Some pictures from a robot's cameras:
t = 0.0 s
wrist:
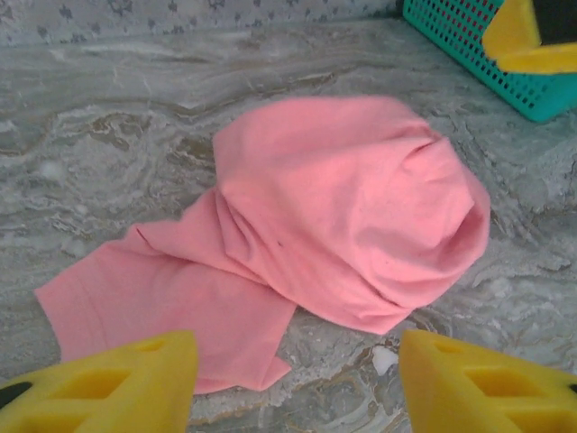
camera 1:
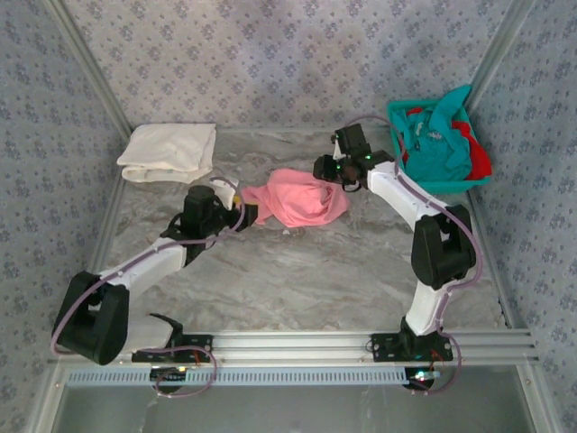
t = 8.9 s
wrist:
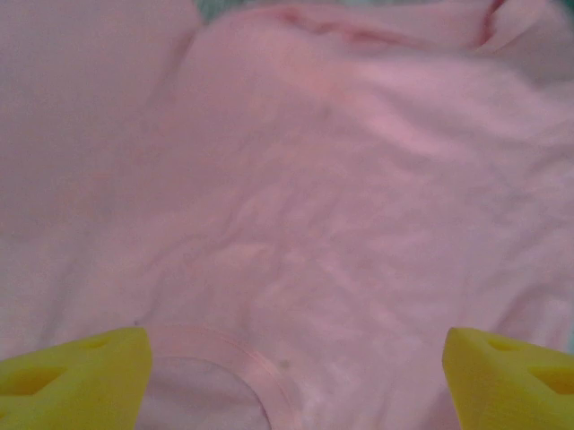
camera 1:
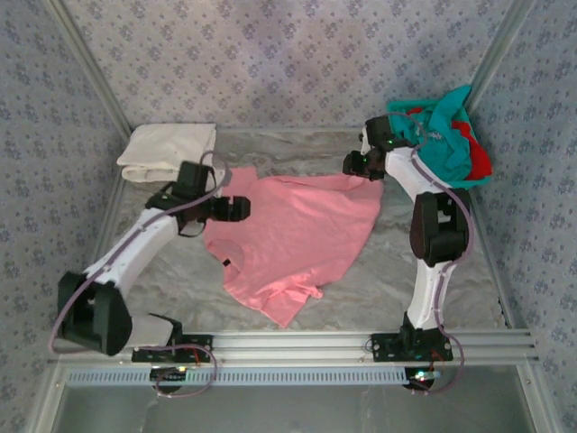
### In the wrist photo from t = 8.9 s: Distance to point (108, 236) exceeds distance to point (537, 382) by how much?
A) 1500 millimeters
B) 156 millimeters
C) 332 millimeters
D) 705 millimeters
B) 156 millimeters

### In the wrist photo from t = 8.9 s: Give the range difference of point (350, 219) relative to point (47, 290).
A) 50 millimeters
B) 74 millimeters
B) 74 millimeters

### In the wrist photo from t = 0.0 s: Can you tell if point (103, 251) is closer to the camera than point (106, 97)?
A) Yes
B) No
A) Yes

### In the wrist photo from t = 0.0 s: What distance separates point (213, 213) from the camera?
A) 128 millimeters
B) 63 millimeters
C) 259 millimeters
C) 259 millimeters

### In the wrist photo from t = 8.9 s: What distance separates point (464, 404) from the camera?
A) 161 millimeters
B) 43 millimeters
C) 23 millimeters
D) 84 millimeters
D) 84 millimeters

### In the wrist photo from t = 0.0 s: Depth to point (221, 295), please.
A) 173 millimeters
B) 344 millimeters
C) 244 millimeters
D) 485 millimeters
C) 244 millimeters

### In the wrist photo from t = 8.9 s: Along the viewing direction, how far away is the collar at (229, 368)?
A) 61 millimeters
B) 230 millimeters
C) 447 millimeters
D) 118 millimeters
B) 230 millimeters

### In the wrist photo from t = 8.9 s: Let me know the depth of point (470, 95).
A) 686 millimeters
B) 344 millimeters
B) 344 millimeters

